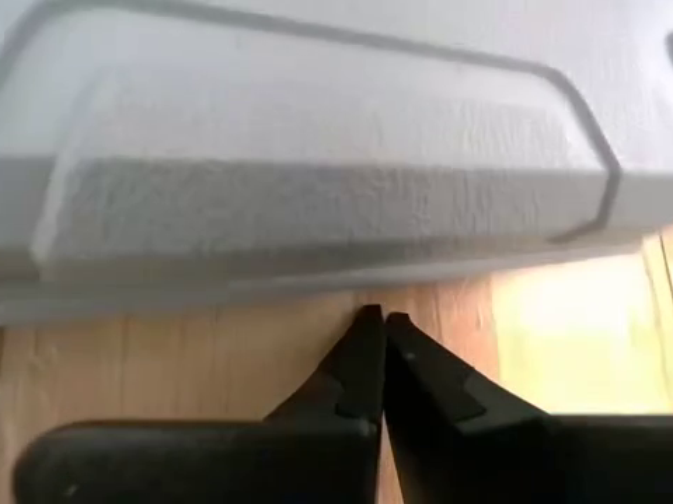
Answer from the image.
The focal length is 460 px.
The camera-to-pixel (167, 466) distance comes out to 3.5 centimeters.
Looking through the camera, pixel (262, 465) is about 3.5 centimeters away.
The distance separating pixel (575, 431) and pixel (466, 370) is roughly 3.9 centimeters.
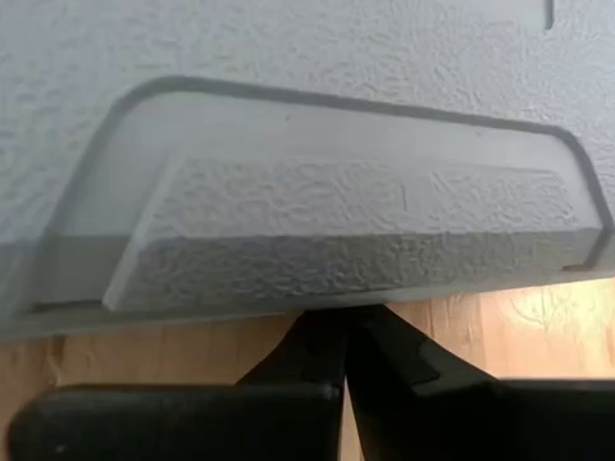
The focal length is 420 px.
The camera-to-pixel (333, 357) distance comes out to 6.6 centimeters.
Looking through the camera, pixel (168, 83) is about 7.2 centimeters away.
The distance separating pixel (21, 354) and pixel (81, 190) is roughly 5.5 centimeters.
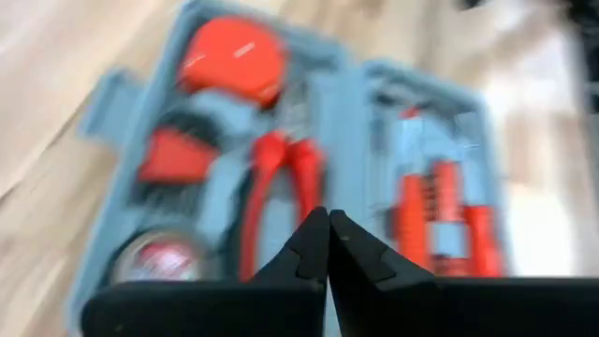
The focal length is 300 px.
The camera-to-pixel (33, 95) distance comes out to 17.8 centimeters.
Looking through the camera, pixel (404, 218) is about 20.0 centimeters away.
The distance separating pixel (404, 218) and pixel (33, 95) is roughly 24.1 centimeters.
